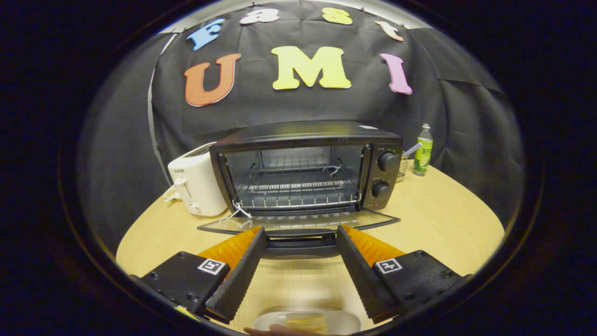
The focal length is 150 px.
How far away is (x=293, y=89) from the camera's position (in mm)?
538

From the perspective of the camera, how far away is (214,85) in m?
0.48

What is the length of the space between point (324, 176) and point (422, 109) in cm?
79.4

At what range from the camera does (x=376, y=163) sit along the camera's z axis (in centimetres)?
22.9

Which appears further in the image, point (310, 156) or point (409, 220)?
point (310, 156)

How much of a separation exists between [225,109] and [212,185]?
17.54 inches

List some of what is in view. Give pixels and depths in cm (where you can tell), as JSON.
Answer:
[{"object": "small wire basket", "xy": [403, 168]}, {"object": "green bottle", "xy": [423, 151], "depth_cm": 38.8}, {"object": "white plate", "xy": [340, 322]}, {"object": "wooden table", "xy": [443, 219]}, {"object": "black toaster oven", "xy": [308, 140], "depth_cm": 20.6}, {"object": "white pop-up toaster", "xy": [196, 184], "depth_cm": 25.2}]

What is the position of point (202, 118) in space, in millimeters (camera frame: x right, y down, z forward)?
(-454, -269, 524)

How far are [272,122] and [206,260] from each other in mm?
596

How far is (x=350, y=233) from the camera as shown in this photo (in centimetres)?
12.2

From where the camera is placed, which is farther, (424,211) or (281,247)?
(424,211)

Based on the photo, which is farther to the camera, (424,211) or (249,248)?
(424,211)

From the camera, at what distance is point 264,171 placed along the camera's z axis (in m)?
0.44

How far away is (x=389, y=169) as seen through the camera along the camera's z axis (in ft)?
0.73

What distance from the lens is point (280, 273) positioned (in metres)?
0.17

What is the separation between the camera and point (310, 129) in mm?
269

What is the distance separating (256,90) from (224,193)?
51.3 cm

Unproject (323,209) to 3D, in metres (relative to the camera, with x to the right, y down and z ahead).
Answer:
(0.043, 0.091, 0.294)
